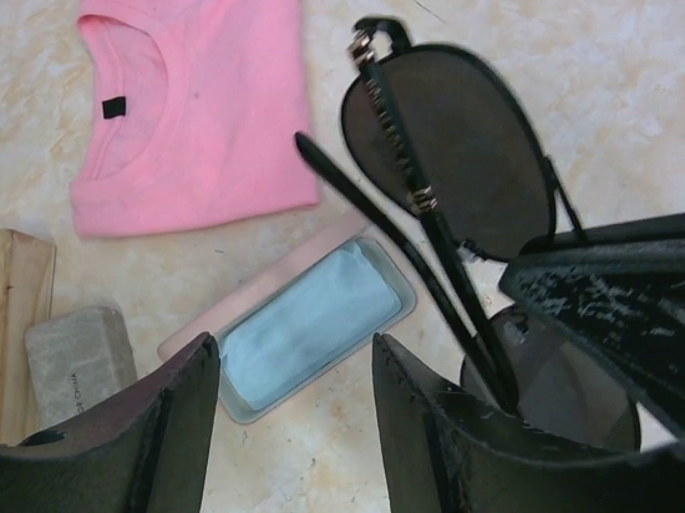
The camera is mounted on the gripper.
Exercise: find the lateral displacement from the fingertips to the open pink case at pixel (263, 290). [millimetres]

In the left-right direction, the open pink case at pixel (263, 290) is displaced from the claw by 20 mm left.

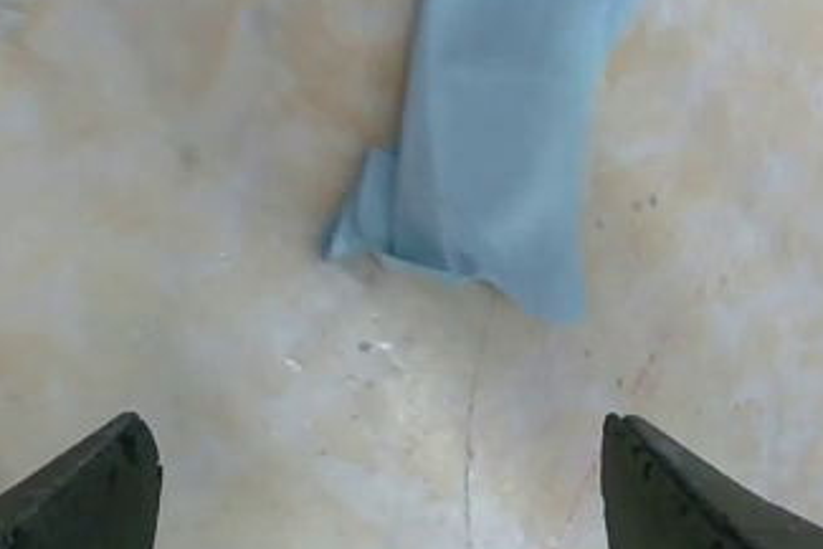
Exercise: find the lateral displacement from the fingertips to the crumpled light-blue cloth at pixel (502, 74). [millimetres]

In the left-right direction, the crumpled light-blue cloth at pixel (502, 74) is displaced from the claw by 30 mm right.

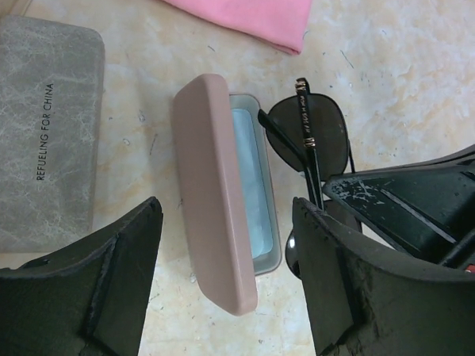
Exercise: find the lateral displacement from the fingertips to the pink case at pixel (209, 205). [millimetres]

In the left-right direction, the pink case at pixel (209, 205) is displaced from the claw by 12 mm left.

